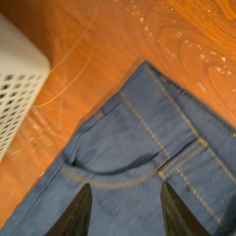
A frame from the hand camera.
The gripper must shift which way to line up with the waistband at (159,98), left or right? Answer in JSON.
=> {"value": "right"}
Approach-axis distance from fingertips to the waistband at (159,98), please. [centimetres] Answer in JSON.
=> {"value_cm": 7.6}
